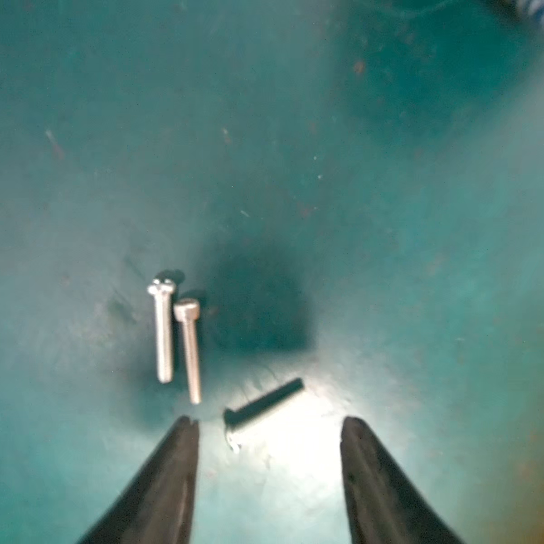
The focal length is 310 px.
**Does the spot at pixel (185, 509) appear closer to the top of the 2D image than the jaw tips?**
No

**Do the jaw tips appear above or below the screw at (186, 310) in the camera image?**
Below

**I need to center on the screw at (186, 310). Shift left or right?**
Left

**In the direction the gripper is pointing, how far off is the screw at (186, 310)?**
22 mm

